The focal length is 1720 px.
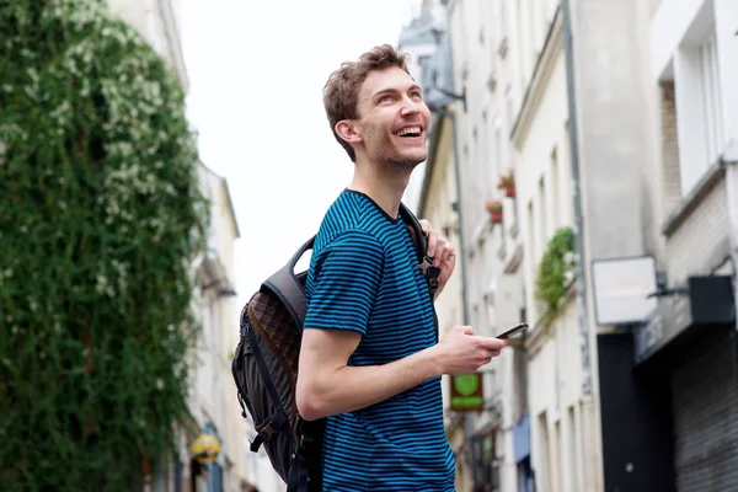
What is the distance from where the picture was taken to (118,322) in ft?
87.2

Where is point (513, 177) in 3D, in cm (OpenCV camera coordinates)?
(245, -116, 2909)

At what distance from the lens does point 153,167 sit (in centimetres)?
2712

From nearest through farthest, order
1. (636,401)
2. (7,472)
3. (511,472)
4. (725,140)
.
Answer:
(725,140) → (636,401) → (7,472) → (511,472)

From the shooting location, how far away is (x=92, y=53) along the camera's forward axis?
89.0 feet

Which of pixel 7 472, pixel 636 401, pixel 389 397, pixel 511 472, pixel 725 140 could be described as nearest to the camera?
pixel 389 397

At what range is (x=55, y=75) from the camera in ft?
87.9

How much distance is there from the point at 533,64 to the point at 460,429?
21835 mm

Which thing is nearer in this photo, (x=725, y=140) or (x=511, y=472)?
(x=725, y=140)

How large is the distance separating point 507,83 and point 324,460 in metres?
26.8

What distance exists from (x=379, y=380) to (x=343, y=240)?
31 cm

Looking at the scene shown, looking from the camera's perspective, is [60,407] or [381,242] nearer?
[381,242]

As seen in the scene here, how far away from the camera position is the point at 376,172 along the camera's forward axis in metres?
3.88

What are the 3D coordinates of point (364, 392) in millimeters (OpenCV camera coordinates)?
(-9, 308, 3600)

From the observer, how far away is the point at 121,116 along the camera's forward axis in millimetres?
27188

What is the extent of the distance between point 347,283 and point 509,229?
26500 mm

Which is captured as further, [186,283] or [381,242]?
[186,283]

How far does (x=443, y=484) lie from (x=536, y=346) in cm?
2331

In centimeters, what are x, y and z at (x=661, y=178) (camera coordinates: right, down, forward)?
(317, -73, 1861)

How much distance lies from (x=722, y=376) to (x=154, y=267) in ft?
43.7

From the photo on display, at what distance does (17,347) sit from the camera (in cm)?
2620

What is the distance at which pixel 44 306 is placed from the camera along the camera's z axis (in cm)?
2603

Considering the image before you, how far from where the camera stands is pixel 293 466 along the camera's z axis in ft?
12.5
